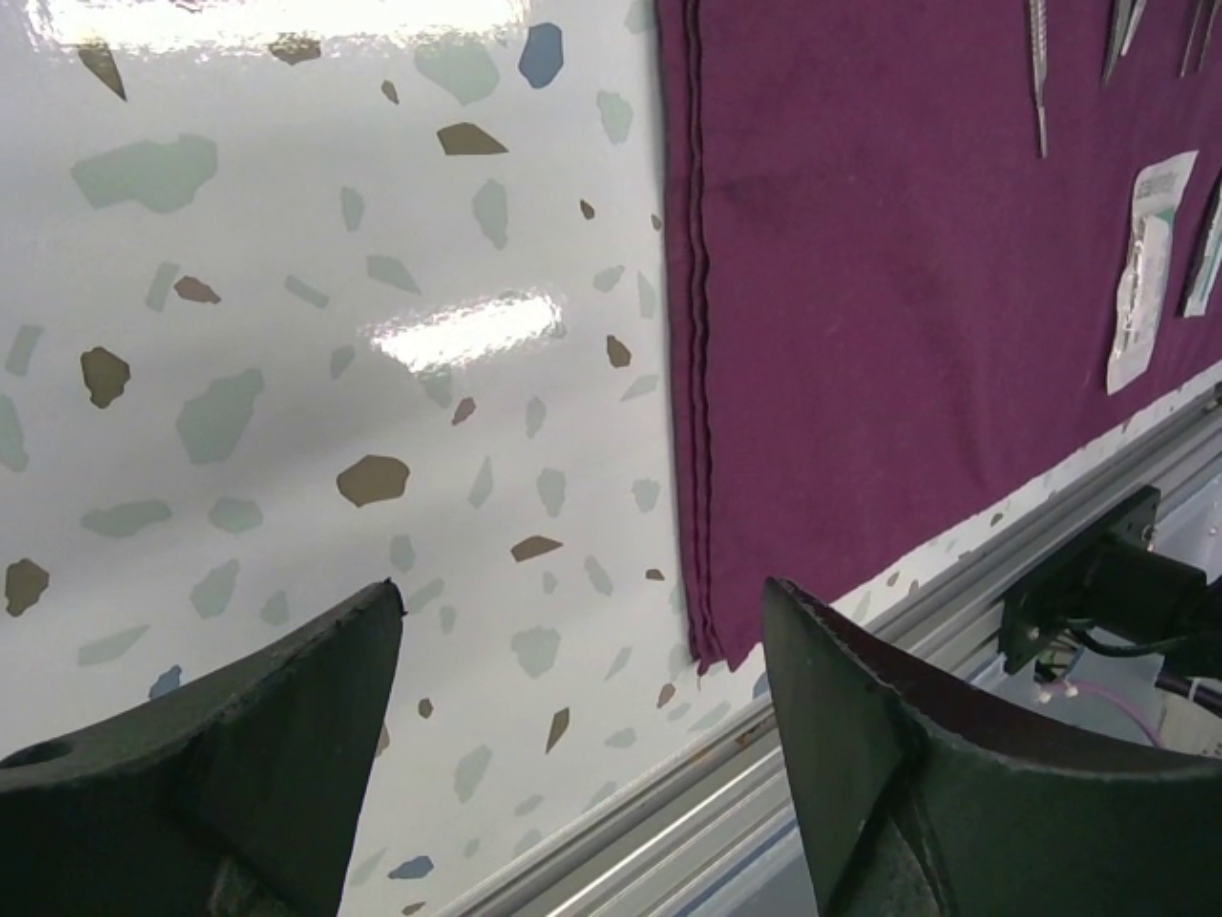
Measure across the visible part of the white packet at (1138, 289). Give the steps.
Real size ≈ 13.2 cm
Endpoints: (1116, 390), (1167, 159)
Size in the image = √((1167 − 1116)² + (390 − 159)²) = 237 px
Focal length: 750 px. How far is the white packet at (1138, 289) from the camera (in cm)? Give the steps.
Distance = focal length × real size ÷ size in the image = 750 × 13.2 ÷ 237 = 41.8 cm
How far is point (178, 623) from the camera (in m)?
0.18
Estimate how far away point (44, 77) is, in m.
0.13
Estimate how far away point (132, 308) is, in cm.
15.3
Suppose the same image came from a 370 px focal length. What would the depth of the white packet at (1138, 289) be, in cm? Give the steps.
Distance = focal length × real size ÷ size in the image = 370 × 13.2 ÷ 237 = 20.6 cm
